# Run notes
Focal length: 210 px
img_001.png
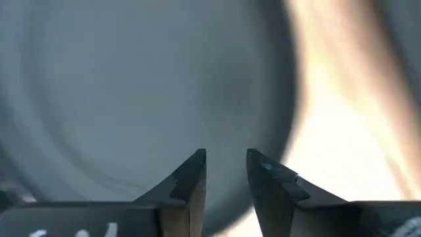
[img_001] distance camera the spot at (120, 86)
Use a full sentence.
Relative to the camera, the spot at (120, 86) sits at a depth of 16.6 cm.
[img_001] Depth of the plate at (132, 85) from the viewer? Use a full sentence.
The distance between the camera and the plate at (132, 85) comes out to 16.4 cm.
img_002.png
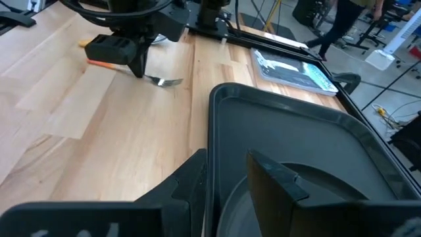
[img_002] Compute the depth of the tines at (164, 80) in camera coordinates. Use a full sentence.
The z-distance from the camera to the tines at (164, 80) is 39.8 cm.
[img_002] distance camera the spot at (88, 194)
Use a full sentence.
The distance between the lens and the spot at (88, 194) is 22.3 cm.
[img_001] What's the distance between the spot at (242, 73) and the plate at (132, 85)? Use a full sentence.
Measured point to point, the spot at (242, 73) and the plate at (132, 85) are 8.4 cm apart.
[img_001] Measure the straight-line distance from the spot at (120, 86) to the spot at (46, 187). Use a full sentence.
distance from the spot at (120, 86) to the spot at (46, 187) is roughly 12.7 cm
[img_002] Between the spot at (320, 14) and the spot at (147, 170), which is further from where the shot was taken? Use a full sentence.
Of the two, the spot at (147, 170) and the spot at (320, 14), the farther is the spot at (320, 14).
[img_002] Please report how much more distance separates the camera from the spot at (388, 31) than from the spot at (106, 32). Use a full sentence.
The range offset of the spot at (388, 31) beyond the spot at (106, 32) is 377.7 cm.
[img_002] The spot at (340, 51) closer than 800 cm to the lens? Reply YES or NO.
YES.
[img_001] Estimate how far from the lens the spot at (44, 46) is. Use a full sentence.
The distance between the lens and the spot at (44, 46) is 17.2 cm.
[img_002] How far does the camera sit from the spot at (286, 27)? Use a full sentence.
Along the camera's viewing axis, the spot at (286, 27) is 384.2 cm out.
